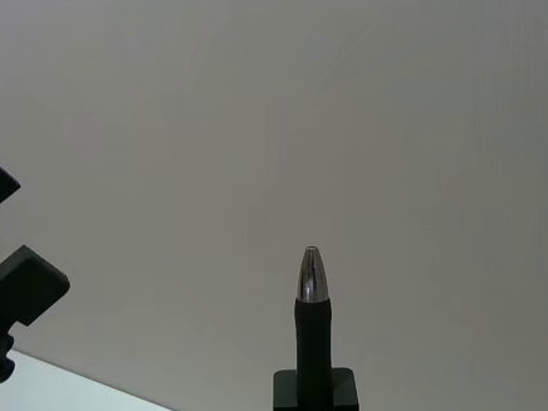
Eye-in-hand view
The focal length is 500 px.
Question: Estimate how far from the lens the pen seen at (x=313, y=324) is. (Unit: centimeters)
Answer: 14.6

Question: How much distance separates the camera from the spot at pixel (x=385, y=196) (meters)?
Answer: 0.288

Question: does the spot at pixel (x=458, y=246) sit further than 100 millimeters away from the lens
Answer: yep

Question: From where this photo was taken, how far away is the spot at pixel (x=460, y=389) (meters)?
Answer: 0.312

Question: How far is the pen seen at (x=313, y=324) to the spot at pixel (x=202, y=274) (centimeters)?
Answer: 28.4

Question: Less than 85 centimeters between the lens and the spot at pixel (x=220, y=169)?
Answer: yep

